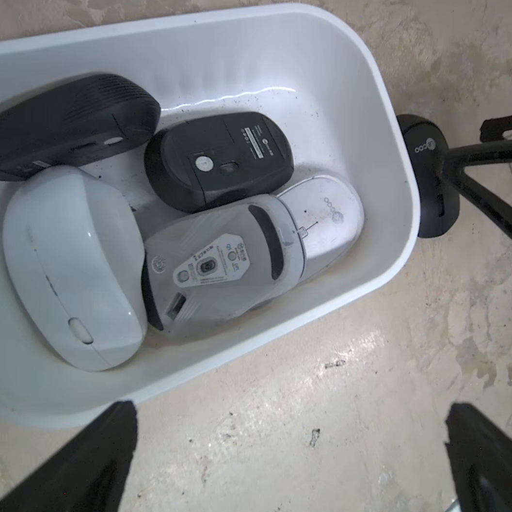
The lateral move that lines the hand up with the black mouse at pixel (424, 140) is 10.2cm to the right.
Only counting the approach direction, the black mouse at pixel (424, 140) is forward of the fingertip plane by 19.6cm.
Measured in the wrist cam image, the black mouse at pixel (424, 140)'s vertical distance from the end effector's aim line is 3.4cm up.
